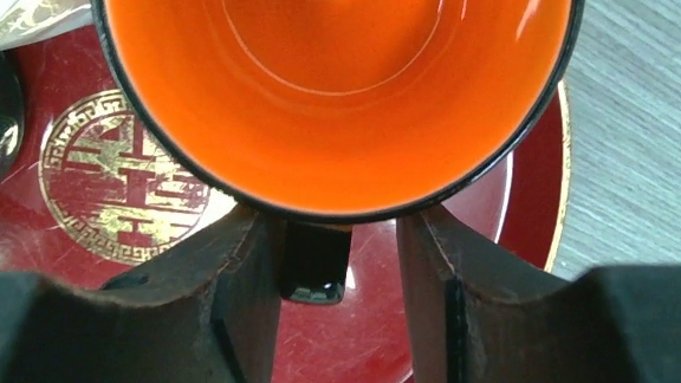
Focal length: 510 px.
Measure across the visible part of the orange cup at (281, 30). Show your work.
Actual size ≈ 8.5 cm
Opposite edges: (99, 30), (576, 30)
Size in the image = 576 - 99 = 477 px
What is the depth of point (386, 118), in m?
0.122
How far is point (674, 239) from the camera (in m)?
0.211
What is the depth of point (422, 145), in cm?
10.9
